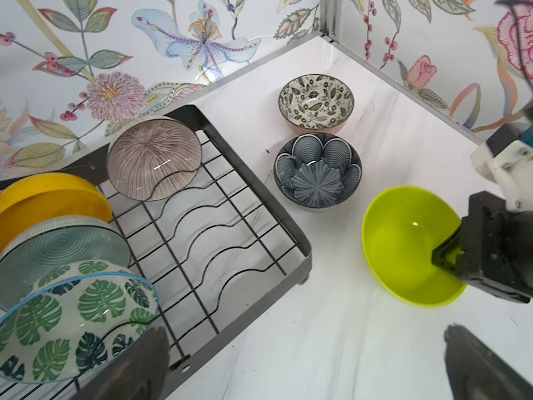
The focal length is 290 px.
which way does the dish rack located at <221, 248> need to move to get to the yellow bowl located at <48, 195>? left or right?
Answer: Left
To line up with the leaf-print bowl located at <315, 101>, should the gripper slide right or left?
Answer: Right
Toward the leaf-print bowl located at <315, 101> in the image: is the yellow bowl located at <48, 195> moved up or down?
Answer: Up
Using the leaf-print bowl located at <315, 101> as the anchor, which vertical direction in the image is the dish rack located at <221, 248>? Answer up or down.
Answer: Down
